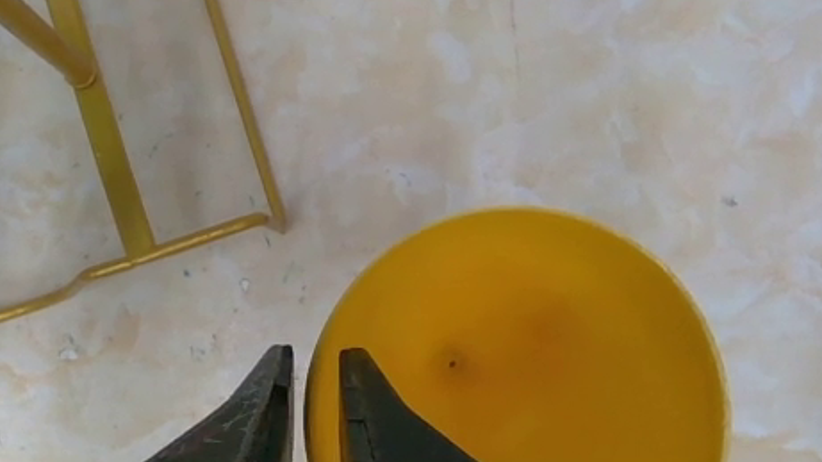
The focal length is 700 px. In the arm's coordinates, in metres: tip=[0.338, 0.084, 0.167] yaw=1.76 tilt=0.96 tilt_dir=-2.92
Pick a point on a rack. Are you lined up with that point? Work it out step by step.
Rack: pixel (104, 123)
Spot straight below the gripper: (338, 342)
Offset right in the picture ≈ -0.087 m
Offset up in the picture ≈ 0.082 m
Picture right, in the arm's axes = (cos(yaw), sin(yaw)) = (cos(1.76), sin(1.76)) = (-0.188, 0.982)
Picture up, in the arm's axes = (-sin(yaw), cos(yaw)) = (-0.982, -0.188)
Move = offset right × picture right + offset up × picture up = -0.087 × (-0.188, 0.982) + 0.082 × (-0.982, -0.188) = (-0.064, -0.101) m
New position = tip + move = (0.338, 0.084) + (-0.064, -0.101) = (0.274, -0.017) m
Length of the move = √((-0.064)² + (-0.101)²) = 0.120 m
Lined up (within 0.02 m)? 0.120 ≥ 0.02, so no
